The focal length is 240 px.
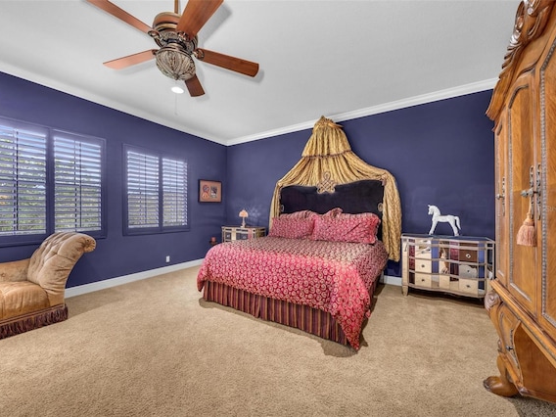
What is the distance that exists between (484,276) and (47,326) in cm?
475

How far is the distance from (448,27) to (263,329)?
3293 millimetres

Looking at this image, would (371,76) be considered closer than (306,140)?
Yes

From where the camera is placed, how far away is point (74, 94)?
124 inches

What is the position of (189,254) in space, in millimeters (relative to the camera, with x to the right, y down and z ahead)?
(-1804, 942, 4694)

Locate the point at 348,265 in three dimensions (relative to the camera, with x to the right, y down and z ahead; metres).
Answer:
(0.63, 0.51, 2.15)

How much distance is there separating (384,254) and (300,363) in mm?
2205

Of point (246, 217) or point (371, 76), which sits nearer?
point (371, 76)

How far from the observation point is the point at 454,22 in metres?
2.14

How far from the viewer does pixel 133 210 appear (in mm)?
3812

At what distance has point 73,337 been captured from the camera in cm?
209

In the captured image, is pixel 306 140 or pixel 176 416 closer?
pixel 176 416

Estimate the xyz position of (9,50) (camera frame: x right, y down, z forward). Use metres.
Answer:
(-2.81, -1.65, 2.33)

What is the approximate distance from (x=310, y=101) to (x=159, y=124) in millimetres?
2711

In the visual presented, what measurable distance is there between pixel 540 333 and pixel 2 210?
14.5 feet

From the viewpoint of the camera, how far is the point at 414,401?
4.94 feet

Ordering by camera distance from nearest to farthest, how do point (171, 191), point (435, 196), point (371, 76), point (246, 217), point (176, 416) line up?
1. point (176, 416)
2. point (371, 76)
3. point (435, 196)
4. point (171, 191)
5. point (246, 217)

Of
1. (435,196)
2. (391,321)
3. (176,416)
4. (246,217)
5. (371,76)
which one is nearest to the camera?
(176,416)

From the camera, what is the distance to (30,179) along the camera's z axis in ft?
8.98

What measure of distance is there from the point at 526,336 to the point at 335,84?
2.99 m

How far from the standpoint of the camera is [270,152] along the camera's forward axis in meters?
4.99

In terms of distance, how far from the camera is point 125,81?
295 centimetres

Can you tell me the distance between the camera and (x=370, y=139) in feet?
13.0
